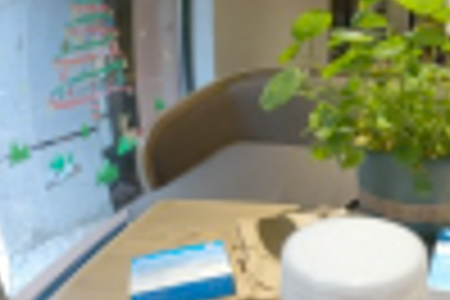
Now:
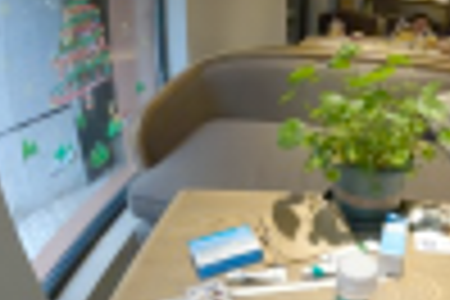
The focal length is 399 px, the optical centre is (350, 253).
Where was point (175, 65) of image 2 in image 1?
[199, 83]
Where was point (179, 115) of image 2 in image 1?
[196, 134]
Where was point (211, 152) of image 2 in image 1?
[228, 174]
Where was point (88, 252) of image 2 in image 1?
hidden
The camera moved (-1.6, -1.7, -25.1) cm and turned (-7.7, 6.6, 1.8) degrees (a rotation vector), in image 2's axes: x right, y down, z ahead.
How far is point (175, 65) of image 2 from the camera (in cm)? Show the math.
Match in image 1: (199, 83)
Lens distortion: too large to triangulate
Depth by eye ≈ 163.4 cm
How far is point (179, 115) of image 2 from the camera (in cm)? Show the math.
Match in image 1: (196, 134)
Lens distortion: too large to triangulate
Depth by eye ≈ 135.2 cm
